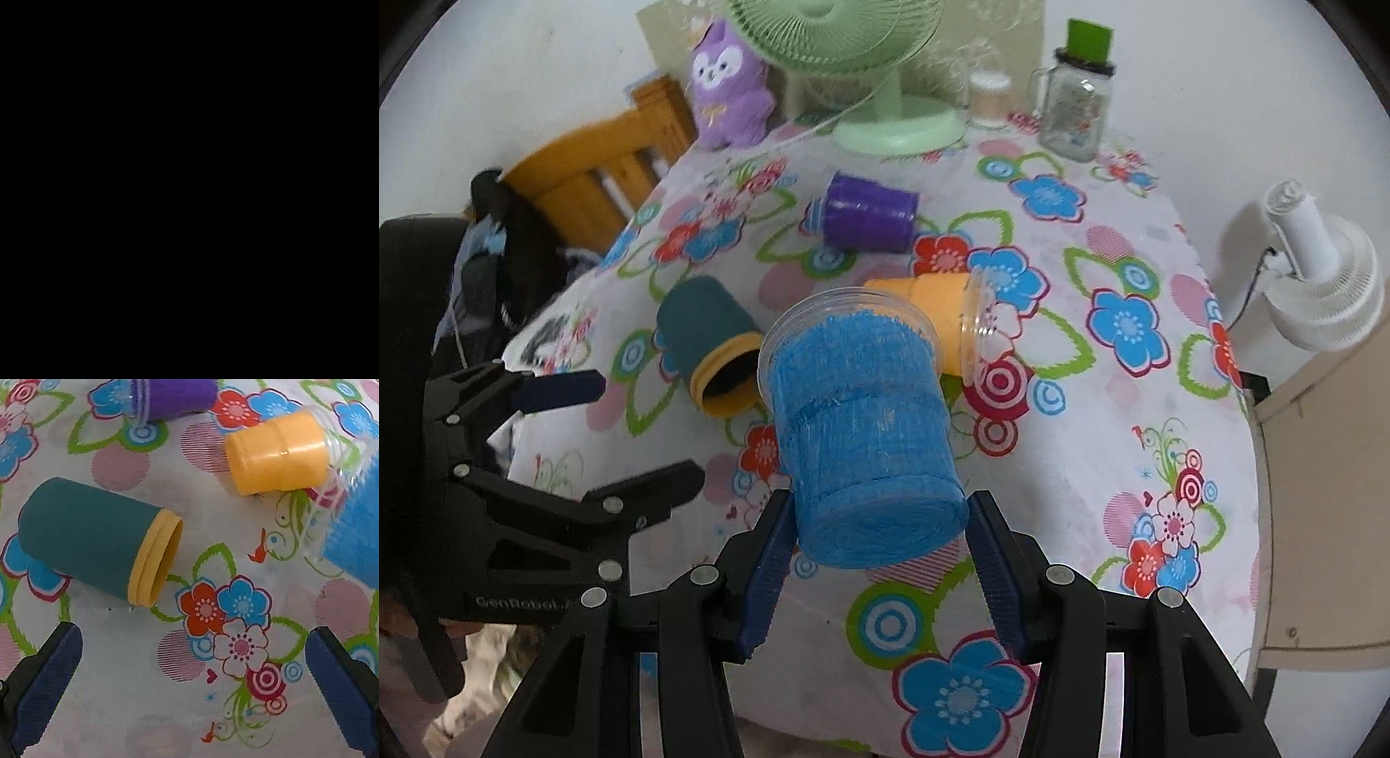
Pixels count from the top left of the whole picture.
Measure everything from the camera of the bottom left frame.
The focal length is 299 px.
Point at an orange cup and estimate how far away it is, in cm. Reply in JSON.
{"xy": [279, 457], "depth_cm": 20.4}
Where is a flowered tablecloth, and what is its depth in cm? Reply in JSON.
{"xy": [139, 690], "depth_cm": 19.3}
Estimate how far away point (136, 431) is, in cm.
27.7
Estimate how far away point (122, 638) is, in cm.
20.6
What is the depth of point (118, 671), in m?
0.197
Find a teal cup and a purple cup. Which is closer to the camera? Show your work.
Teal cup: at (96, 538), depth ≈ 17.6 cm
Purple cup: at (174, 386), depth ≈ 23.7 cm
Depths: 17.6 < 23.7
Closer to the camera: teal cup
